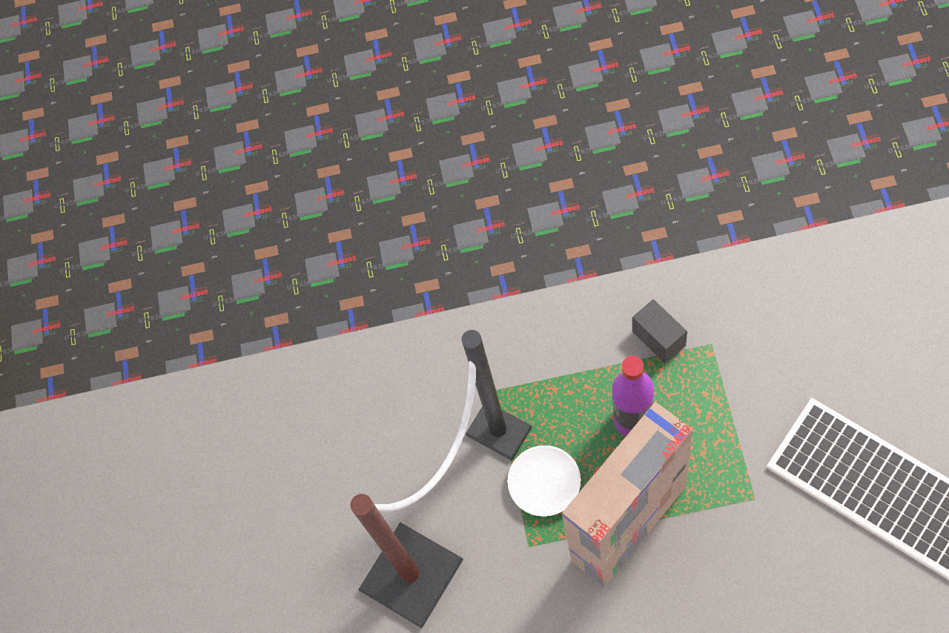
lens-to-box at pixel [659, 330] distance: 208 centimeters.
depth reading for the bottle at pixel [631, 394]: 194 centimeters.
real distance the bowl at pixel [543, 480] to the bottle at pixel [631, 394]: 23 centimeters.
the bowl at pixel [543, 480] depth (from camera): 207 centimeters.
the spot at [749, 309] to the box at pixel [659, 330] straight line: 17 centimeters.
measured depth of the keyboard at pixel [868, 483]: 200 centimeters.
the spot at [609, 508] depth estimate: 176 centimeters.
